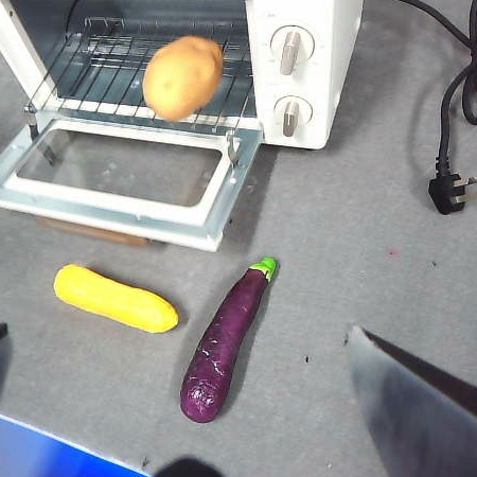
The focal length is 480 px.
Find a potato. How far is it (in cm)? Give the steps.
Position in the image: (183, 77)
Opposite edges: (146, 104), (220, 48)
Apparent size = √((220 − 146)² + (104 − 48)²) = 93 px
Real size ≈ 9.1 cm
Depth = focal length × real size ÷ apparent size = 480 × 9.1 ÷ 93 = 47.0 cm
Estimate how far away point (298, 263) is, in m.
0.463
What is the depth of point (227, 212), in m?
0.447
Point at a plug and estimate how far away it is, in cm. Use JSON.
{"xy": [454, 189], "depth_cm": 44.0}
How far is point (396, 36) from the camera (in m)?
0.597
